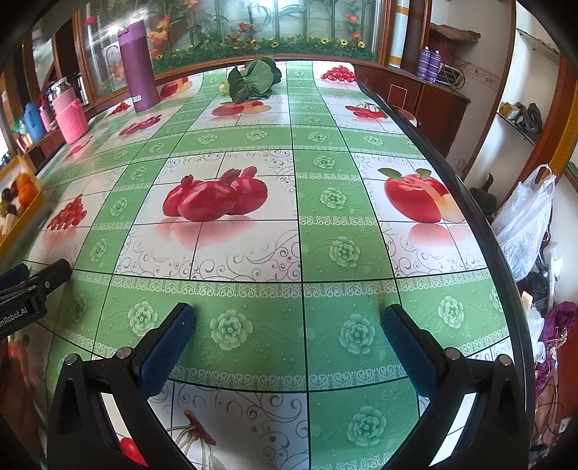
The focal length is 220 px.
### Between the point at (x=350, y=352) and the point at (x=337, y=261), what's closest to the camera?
point at (x=350, y=352)

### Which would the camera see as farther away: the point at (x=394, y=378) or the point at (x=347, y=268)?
point at (x=347, y=268)

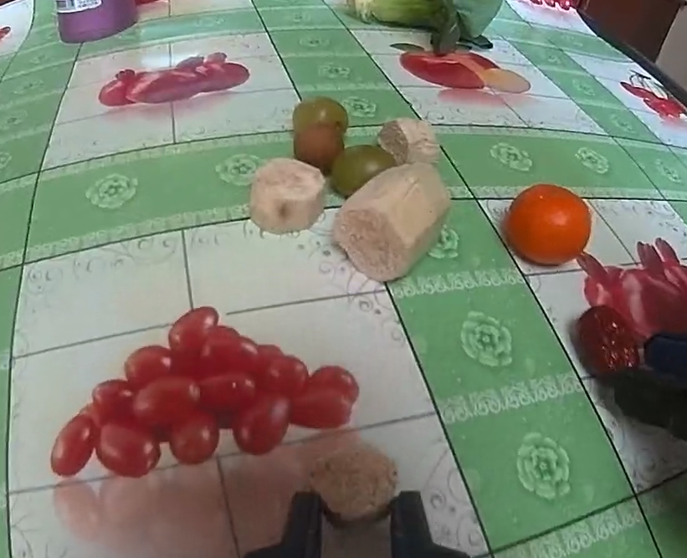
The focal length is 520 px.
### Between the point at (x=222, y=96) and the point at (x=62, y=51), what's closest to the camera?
point at (x=222, y=96)

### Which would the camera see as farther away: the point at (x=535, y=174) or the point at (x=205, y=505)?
point at (x=535, y=174)

